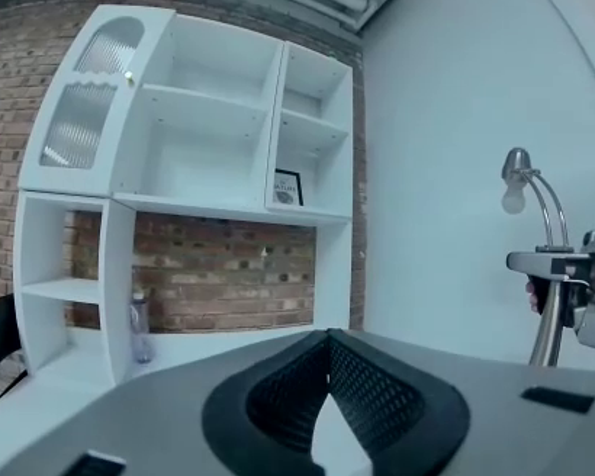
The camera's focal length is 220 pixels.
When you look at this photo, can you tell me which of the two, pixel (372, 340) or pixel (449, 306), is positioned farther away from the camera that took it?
pixel (449, 306)
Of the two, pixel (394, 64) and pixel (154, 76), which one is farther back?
pixel (394, 64)
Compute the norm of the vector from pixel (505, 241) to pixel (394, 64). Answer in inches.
40.5 inches
